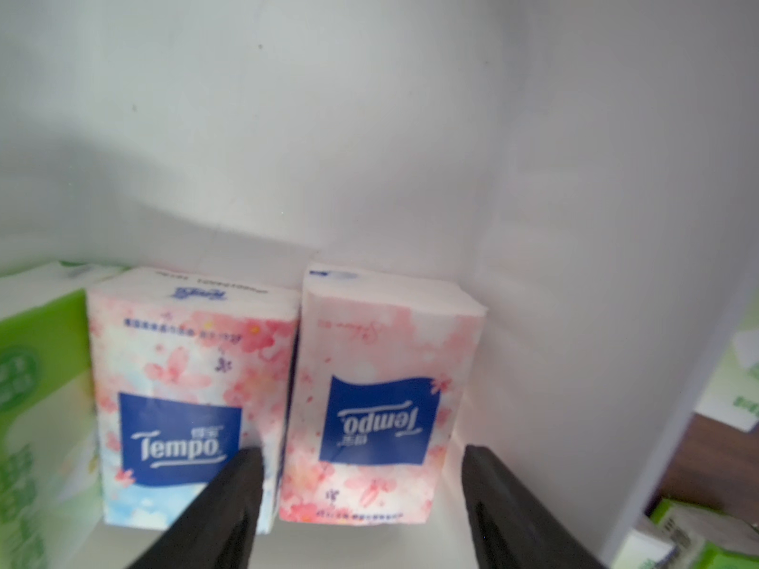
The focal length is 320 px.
Prompt: Suppose the green packet seen at (3, 394) gets packed so it sits right over the pink packet seen at (377, 408). In the photo, does the green packet seen at (3, 394) move left or right?
(A) right
(B) left
Response: (A)

Prompt: Would nudging the camera leftward bring the pink-and-blue packet seen at (185, 394) closer to the middle of the view?
(A) yes
(B) no
Response: (A)

Prompt: Reading the objects left to right like words in a sentence, does the pink packet seen at (377, 408) come before or after the green packet seen at (3, 394)?
(A) before
(B) after
Response: (B)

Prompt: A hand reaching in from which edge of the photo is more likely to knock the pink-and-blue packet seen at (185, 394), right or left?
(A) right
(B) left
Response: (B)

